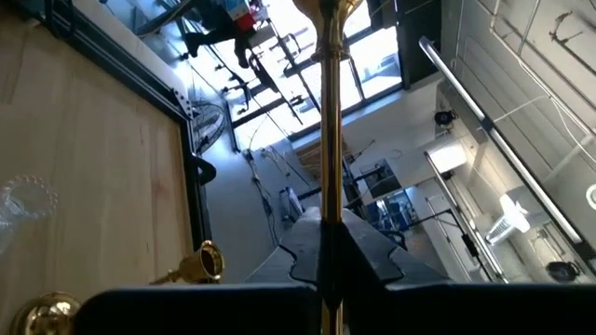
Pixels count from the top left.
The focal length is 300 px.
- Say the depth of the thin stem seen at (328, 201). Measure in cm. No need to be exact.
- Somewhere near 9 centimetres.
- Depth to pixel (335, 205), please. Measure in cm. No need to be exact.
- Estimated at 9 centimetres.
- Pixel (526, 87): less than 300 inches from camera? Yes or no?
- Yes.
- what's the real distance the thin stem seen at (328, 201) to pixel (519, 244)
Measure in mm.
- Somewhere around 5478 millimetres.
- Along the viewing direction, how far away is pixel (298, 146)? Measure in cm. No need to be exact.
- Approximately 522 centimetres.
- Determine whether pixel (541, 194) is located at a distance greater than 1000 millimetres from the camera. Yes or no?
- Yes.
